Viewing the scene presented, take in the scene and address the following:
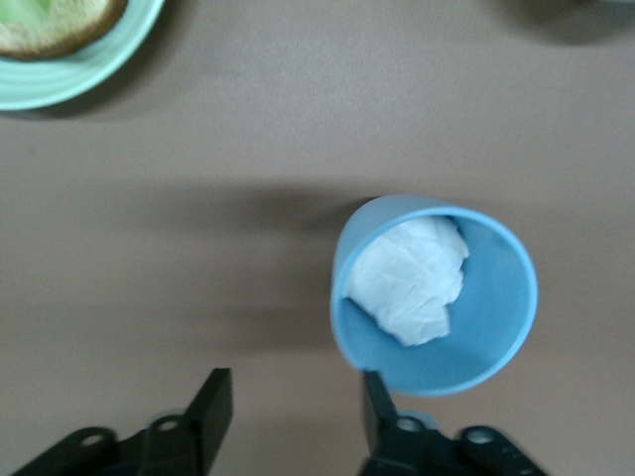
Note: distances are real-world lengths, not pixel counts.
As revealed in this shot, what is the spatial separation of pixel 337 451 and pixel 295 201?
192 millimetres

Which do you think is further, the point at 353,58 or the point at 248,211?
the point at 248,211

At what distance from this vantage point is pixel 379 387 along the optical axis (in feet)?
0.458

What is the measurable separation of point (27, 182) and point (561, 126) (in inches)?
12.76

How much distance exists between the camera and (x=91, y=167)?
22.9 centimetres

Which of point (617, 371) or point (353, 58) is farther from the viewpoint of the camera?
point (617, 371)

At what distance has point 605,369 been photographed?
274 mm

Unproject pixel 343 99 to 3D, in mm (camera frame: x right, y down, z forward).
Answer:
(13, -83, 222)

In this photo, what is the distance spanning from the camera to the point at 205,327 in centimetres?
25.9

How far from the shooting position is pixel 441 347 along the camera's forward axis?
6.55 inches

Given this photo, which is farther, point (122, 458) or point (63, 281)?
point (63, 281)

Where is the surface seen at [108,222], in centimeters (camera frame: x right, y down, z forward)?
(-13.2, -1.2, 23.9)

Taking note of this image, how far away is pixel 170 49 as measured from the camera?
0.699 feet

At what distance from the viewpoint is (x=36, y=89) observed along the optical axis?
20.3 centimetres

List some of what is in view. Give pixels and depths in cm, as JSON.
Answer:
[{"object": "cup", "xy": [485, 326], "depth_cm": 15.6}]

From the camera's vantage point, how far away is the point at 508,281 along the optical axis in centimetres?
15.1

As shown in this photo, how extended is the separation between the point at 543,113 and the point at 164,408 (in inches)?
12.51
